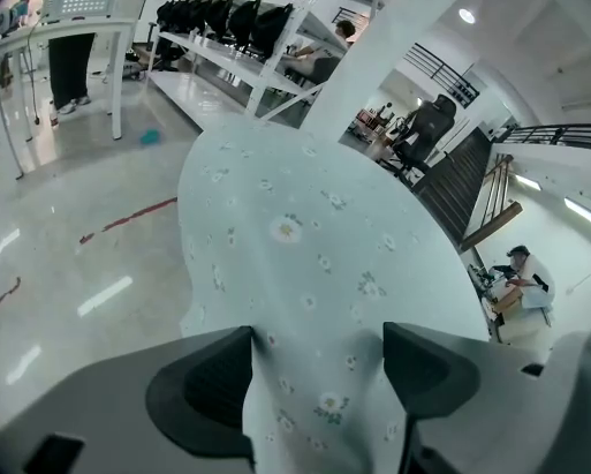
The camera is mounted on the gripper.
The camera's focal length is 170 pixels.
(1) What is the depth value of the surface at (464, 231)?
Solution: About 2322 mm
(2) What is the depth value of the surface at (171, 137)?
Solution: About 1108 mm
(3) What is the depth value of the surface at (348, 96)?
Solution: About 919 mm
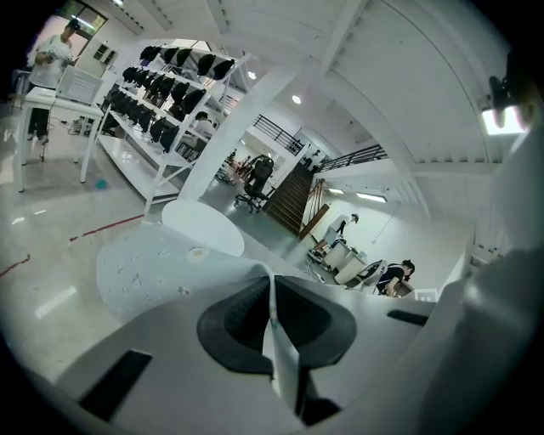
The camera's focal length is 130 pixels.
(4) What is the depth value of the surface at (351, 250)?
Solution: About 3011 mm
(5) What is the depth value of the surface at (359, 229)?
Solution: About 3412 mm
(6) What is the depth value of the surface at (367, 177)?
Solution: About 2768 mm
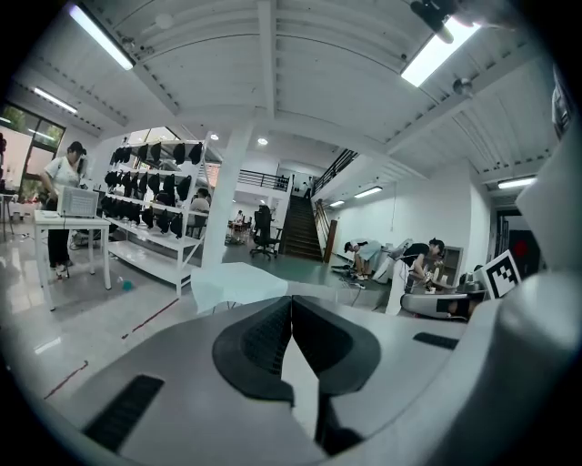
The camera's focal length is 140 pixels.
(7) What is the depth value of the surface at (359, 187)?
Solution: About 4017 mm
(8) What is the depth value of the surface at (397, 287)?
Solution: About 1580 mm
(9) What is the depth value of the surface at (256, 265)?
Solution: About 2468 mm
